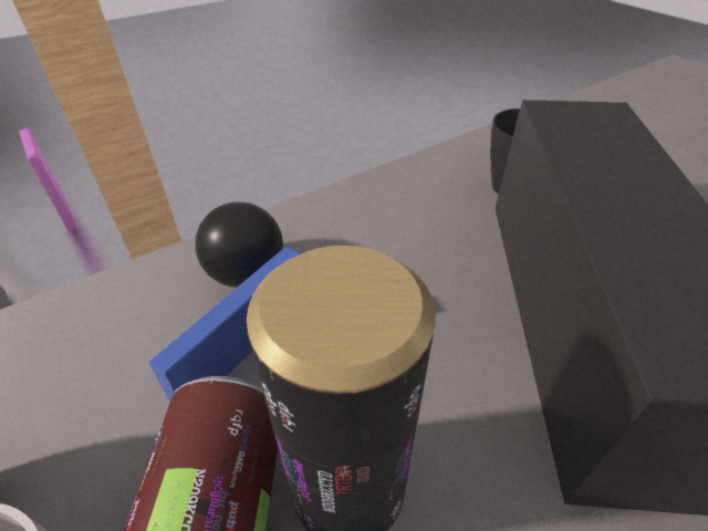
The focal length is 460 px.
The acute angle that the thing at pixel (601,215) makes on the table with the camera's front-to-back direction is 5°.
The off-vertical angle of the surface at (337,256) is 90°.
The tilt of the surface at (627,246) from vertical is 90°.
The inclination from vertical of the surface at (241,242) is 41°.
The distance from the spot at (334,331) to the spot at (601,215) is 165 mm.
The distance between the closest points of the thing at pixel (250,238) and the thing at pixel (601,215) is 156 mm.
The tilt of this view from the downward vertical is 46°.
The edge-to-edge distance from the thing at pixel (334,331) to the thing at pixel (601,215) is 74 mm.
